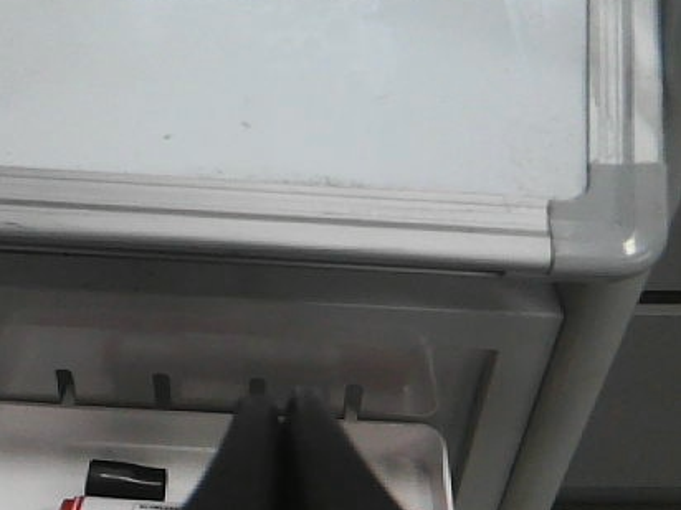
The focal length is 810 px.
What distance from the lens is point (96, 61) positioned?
0.224 meters

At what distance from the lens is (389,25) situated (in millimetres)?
233

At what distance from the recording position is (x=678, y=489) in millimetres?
1146

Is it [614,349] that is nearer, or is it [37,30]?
[37,30]

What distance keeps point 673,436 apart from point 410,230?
963mm

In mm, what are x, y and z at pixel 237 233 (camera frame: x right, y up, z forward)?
(-28, 6, 217)

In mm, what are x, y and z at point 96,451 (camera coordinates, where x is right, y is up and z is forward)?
(-105, -85, 346)

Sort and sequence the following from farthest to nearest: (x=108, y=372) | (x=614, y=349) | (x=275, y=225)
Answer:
(x=108, y=372), (x=614, y=349), (x=275, y=225)

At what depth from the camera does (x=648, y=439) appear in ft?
3.515

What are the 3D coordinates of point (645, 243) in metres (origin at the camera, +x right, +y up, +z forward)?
(0.081, 0.003, 0.224)

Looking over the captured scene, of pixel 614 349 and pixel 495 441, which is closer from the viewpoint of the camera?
pixel 614 349

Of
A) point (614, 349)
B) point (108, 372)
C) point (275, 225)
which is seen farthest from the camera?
point (108, 372)

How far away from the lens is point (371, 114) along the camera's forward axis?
9.00 inches

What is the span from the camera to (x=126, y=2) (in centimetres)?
22.8

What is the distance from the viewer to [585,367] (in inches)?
11.76

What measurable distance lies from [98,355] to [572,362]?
178mm

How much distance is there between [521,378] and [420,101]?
0.424 ft

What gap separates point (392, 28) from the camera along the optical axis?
233 mm

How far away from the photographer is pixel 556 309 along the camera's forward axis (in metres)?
0.288

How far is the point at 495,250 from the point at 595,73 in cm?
5.9

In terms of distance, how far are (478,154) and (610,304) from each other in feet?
0.268

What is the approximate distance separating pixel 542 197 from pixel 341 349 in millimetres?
109
